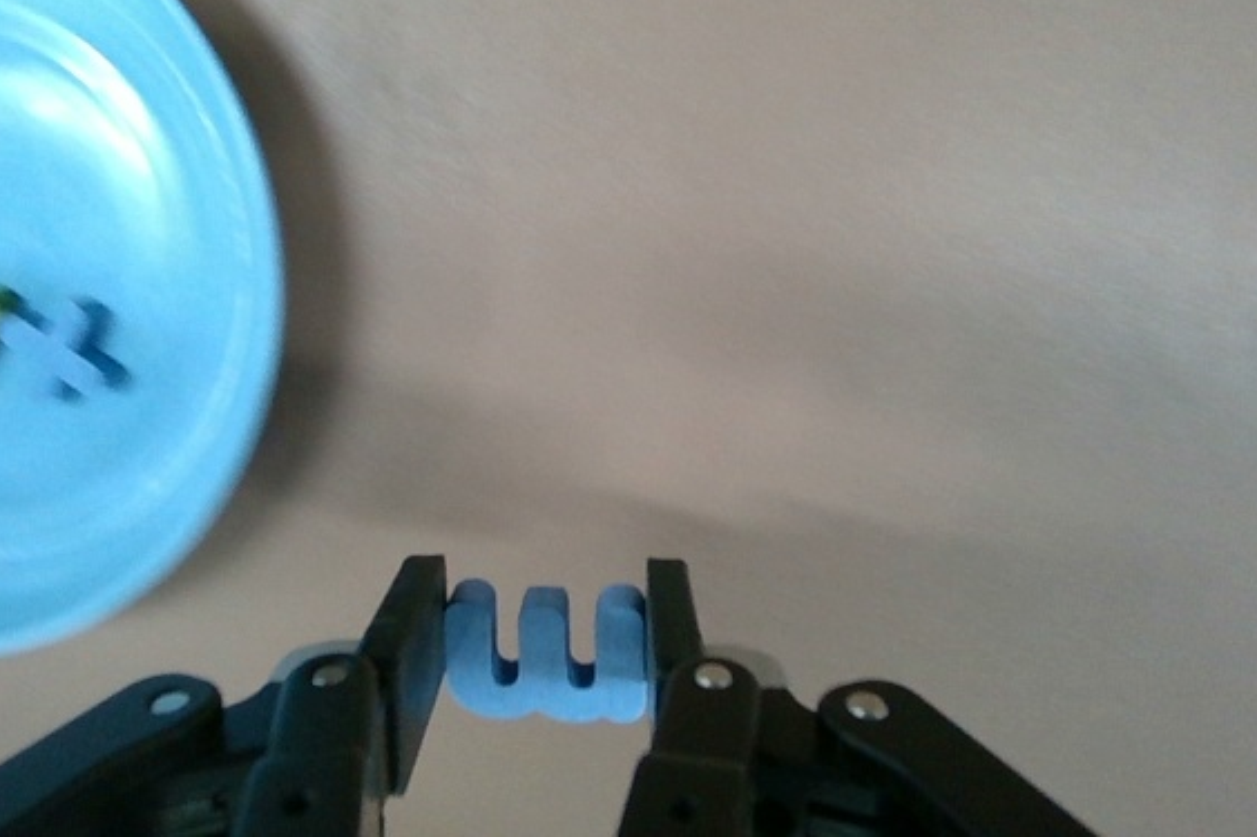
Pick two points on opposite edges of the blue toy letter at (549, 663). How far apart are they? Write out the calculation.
Real span ~ 2.1 cm
Edge pixels: (548, 717), (552, 587)
Apparent span = sqrt((552 - 548)**2 + (717 - 587)**2) = 130 px
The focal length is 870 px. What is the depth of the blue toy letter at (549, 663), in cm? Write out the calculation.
Depth = focal length * real span / apparent span = 870 * 2.1 / 130 = 14.1 cm
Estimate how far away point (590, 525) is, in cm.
22.7
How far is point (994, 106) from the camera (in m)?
0.207
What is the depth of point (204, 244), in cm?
21.9
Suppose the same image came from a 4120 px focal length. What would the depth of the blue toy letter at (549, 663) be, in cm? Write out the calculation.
Depth = focal length * real span / apparent span = 4120 * 2.1 / 130 = 66.6 cm
